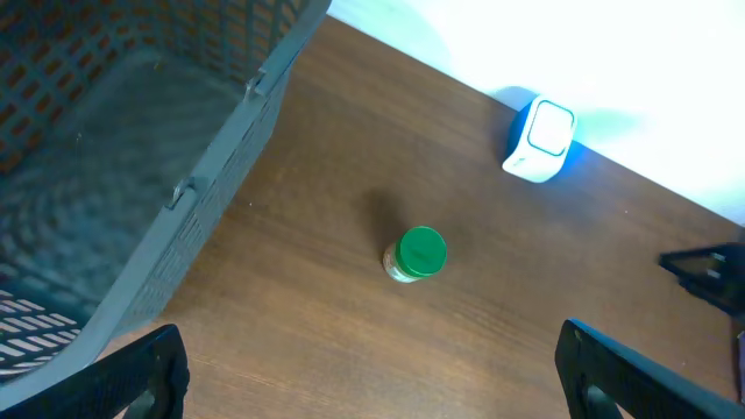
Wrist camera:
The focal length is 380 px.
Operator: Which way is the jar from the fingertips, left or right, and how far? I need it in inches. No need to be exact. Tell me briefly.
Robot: About 2 inches right.
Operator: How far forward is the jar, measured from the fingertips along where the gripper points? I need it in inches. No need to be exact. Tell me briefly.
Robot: Roughly 14 inches.
